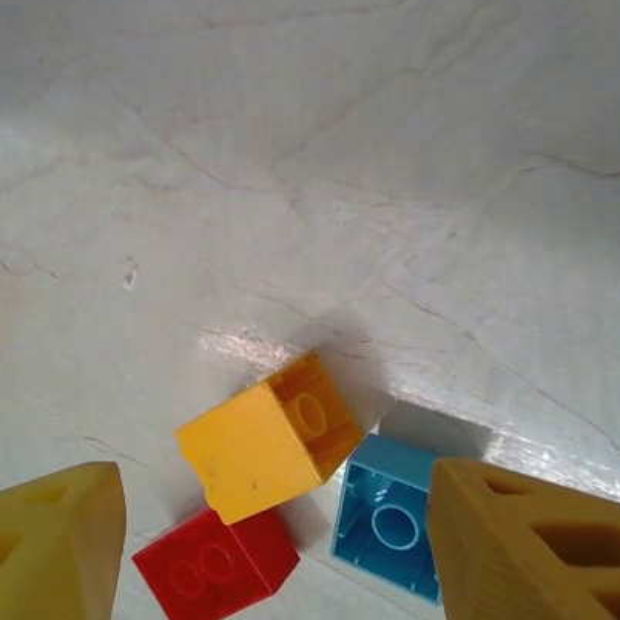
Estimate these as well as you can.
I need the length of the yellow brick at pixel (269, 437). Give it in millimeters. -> Approximately 50 mm.
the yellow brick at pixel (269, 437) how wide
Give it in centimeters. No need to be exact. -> Around 3 cm across.
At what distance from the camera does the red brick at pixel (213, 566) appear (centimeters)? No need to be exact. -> Somewhere near 19 cm.
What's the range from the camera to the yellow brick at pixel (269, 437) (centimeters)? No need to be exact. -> It's roughly 16 cm from the lens.
